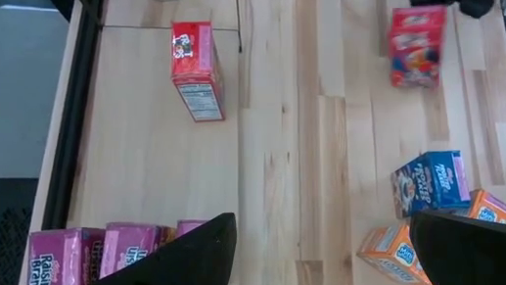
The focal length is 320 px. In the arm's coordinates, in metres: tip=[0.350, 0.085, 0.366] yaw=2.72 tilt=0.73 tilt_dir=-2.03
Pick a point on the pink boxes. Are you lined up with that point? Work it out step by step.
Pink boxes: pixel (106, 257)
Where the gripper would land if lowered vertically: (292, 280)
Gap right in the image ~ -0.172 m
Gap up in the image ~ 0.010 m
Image right, in the arm's axes = (cos(yaw), sin(yaw)) = (cos(2.72), sin(2.72)) = (-0.912, 0.409)
Image up, in the arm's axes = (-sin(yaw), cos(yaw)) = (-0.409, -0.912)
Move = gap right * image right + gap up * image up = -0.172 * (-0.912, 0.409) + 0.010 * (-0.409, -0.912) = (0.153, -0.079) m
New position = tip + move = (0.350, 0.085) + (0.153, -0.079) = (0.503, 0.006) m
Length of the move = sqrt(0.153**2 + (-0.079)**2) = 0.172 m
Lined up (within 0.02 m)? 0.172 >= 0.02, so no
